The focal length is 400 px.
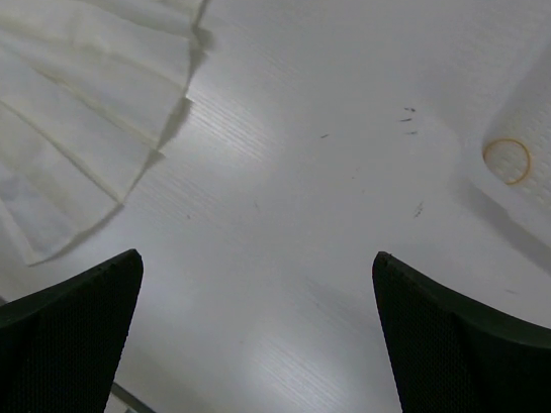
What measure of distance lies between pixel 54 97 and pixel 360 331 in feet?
1.324

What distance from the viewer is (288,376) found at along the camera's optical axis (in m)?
0.406

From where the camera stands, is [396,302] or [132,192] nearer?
[396,302]

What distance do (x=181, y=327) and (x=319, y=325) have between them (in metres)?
0.144

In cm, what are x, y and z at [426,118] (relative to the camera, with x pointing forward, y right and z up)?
(38.7, 14.7, 8.6)

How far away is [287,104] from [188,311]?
0.236m

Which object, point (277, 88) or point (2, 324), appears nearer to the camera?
point (2, 324)

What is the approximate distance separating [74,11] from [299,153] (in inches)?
11.15

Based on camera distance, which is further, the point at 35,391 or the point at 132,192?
the point at 132,192

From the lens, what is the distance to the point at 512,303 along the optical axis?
0.385 meters

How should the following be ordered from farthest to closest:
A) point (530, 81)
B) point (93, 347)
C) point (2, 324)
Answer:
point (530, 81) → point (93, 347) → point (2, 324)

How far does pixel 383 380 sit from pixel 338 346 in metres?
0.056

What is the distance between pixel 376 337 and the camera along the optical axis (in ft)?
1.303

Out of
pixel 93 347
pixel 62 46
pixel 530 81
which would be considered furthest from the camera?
pixel 62 46

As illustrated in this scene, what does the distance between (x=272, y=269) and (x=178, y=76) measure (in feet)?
0.723

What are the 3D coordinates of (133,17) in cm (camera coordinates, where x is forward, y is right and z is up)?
(40.9, -14.7, 19.7)

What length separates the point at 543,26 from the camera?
37.5 cm

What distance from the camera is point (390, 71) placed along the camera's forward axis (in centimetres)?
38.8

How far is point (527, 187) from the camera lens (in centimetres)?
37.6

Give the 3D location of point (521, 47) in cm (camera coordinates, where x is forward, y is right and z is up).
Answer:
(37.7, 23.4, 15.1)

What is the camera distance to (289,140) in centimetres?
39.9

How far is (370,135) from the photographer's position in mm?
392

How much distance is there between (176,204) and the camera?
411 millimetres
